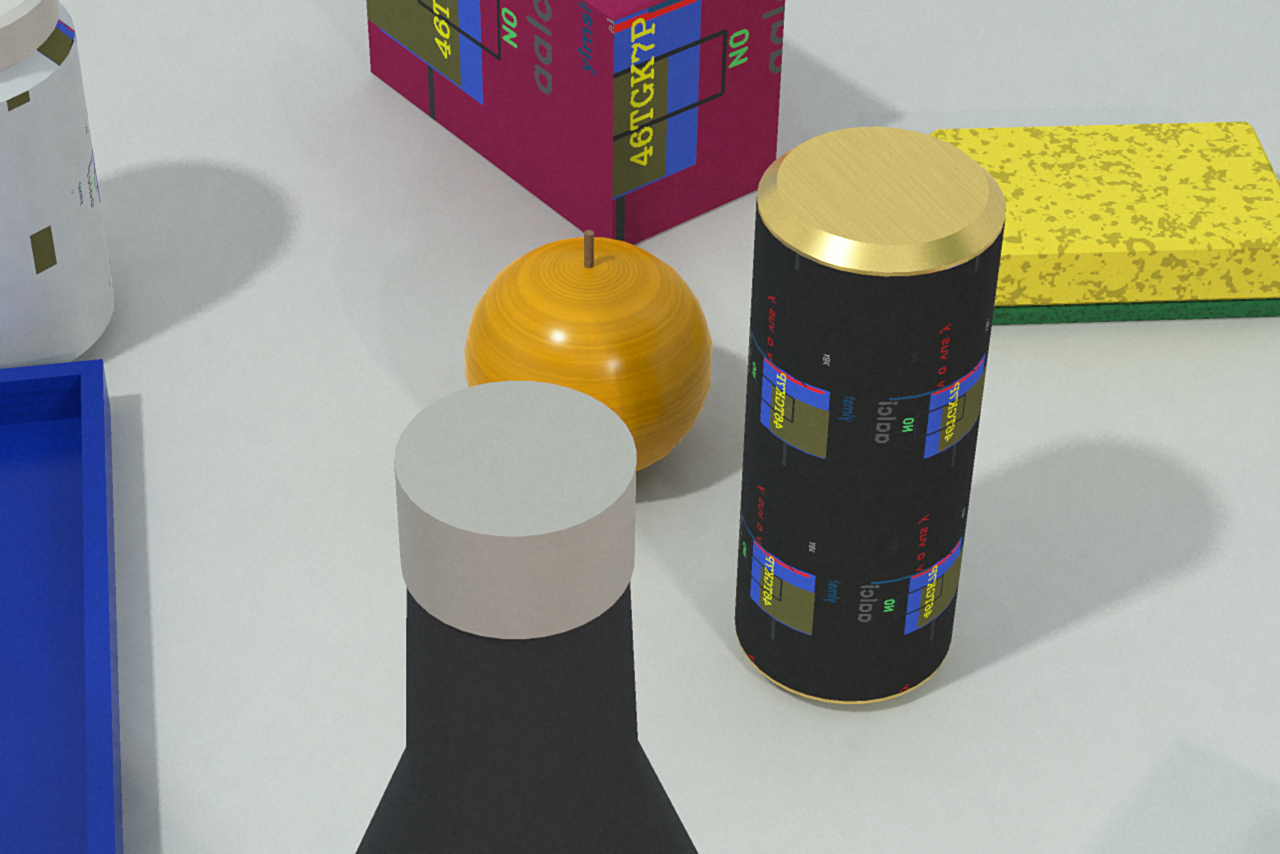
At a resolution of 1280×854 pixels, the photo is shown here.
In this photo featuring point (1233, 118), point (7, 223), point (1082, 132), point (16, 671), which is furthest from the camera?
point (1233, 118)

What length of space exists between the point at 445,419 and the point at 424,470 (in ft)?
0.033

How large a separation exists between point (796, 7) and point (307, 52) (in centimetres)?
16.7

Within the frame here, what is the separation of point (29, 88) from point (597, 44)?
0.159m

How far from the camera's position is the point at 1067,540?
64.6 centimetres

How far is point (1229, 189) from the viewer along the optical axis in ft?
2.373

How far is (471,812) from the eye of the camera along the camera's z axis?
33.0 centimetres

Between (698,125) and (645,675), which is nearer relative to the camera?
(645,675)

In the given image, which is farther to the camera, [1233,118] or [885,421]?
[1233,118]

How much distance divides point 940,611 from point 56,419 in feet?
0.811

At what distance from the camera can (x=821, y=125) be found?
2.616 ft

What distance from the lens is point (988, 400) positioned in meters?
0.690

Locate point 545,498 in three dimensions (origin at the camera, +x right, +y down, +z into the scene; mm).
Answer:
(-11, 9, 304)

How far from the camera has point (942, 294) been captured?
52.1cm

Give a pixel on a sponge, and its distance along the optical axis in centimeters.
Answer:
(1132,221), 71.0 centimeters

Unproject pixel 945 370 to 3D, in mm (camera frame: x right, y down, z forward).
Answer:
(65, -12, 535)

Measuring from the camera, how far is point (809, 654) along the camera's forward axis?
0.586 m

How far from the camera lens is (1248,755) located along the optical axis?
0.588 meters
